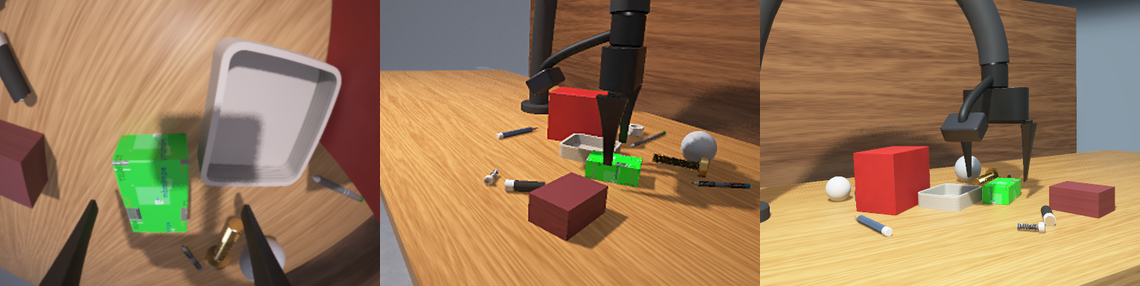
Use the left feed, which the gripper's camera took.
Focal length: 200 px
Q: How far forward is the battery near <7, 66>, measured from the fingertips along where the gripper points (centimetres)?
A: about 1.9 centimetres
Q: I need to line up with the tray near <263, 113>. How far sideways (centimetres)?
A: right: 6.0 centimetres
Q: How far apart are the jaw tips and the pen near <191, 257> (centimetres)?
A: about 14.7 centimetres
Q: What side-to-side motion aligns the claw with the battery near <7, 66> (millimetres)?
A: left: 101 millimetres
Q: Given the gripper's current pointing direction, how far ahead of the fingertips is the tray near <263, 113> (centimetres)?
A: about 3.1 centimetres
